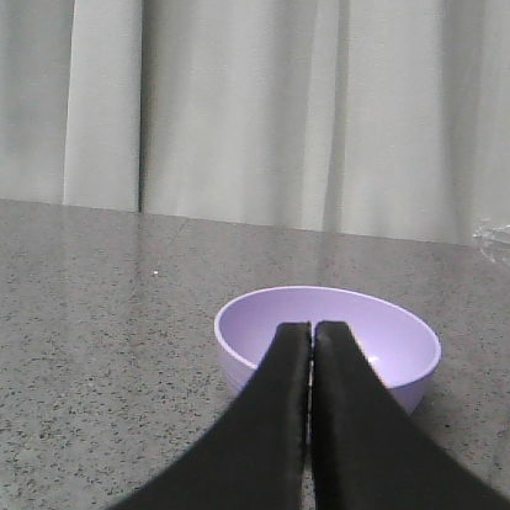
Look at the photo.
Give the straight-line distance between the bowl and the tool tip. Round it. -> 30 cm
